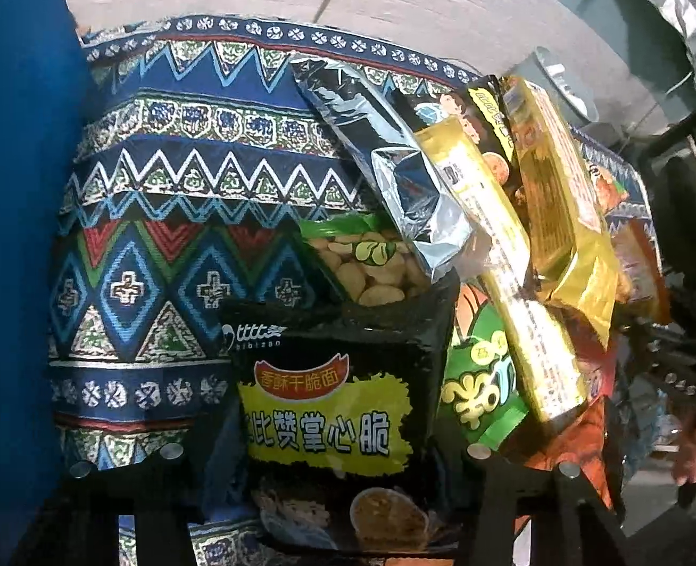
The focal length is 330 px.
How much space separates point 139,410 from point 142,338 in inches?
1.13

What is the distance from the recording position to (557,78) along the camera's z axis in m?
0.54

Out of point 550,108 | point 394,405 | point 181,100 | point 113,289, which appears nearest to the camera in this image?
point 394,405

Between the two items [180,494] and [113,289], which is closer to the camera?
[180,494]

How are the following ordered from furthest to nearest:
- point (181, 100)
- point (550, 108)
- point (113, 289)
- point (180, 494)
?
point (550, 108) → point (181, 100) → point (113, 289) → point (180, 494)

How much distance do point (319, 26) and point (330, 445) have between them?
0.23 metres

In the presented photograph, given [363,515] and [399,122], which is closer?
[363,515]

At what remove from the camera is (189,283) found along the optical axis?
0.12 meters

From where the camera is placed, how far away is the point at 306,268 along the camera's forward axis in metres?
0.15

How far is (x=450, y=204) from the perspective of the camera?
0.12m

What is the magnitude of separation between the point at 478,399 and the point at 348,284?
0.218ft

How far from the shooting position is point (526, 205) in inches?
6.28

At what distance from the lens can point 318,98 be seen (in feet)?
0.50

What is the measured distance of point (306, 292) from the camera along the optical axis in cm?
14.8

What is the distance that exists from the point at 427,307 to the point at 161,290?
9.9cm

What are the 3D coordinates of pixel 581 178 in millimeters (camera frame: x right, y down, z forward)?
(122, -56, 132)

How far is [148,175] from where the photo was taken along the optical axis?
0.12 m

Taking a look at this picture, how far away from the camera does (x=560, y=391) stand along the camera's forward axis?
0.13 m

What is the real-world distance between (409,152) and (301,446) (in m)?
0.12

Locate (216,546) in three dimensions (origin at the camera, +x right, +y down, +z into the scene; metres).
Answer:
(-0.054, 0.113, 0.098)

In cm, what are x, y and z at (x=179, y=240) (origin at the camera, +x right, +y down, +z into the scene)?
(-7.0, -1.8, 12.2)

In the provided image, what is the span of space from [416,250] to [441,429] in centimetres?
6.5

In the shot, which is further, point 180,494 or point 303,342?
point 303,342
